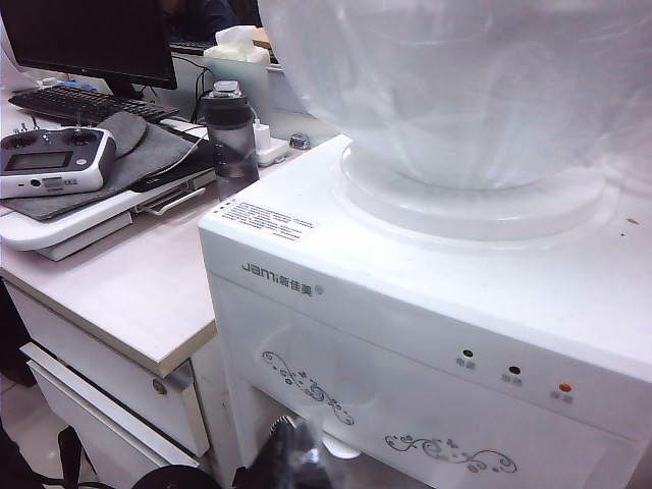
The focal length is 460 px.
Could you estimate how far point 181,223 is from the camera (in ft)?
2.471

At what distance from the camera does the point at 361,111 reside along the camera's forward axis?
0.881ft

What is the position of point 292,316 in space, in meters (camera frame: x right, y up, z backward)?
(-0.027, -0.051, -0.318)

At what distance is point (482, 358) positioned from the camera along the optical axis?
24.7 cm

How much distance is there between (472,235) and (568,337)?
0.087m

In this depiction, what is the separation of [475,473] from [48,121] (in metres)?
1.100

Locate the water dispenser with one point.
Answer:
[428,307]

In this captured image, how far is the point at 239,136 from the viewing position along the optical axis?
710mm

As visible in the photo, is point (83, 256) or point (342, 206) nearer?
point (342, 206)

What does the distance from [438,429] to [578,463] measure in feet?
0.252

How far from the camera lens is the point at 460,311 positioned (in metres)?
0.247

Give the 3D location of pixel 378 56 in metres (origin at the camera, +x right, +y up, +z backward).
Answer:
(0.023, 0.093, -0.231)

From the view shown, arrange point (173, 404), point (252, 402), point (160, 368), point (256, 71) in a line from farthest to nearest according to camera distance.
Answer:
point (256, 71)
point (173, 404)
point (160, 368)
point (252, 402)

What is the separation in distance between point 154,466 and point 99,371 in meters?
0.154

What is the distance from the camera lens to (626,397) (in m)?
0.215

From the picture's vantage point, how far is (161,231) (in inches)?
28.82

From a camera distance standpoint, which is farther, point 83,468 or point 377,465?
point 83,468

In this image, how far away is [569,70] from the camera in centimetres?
21.2
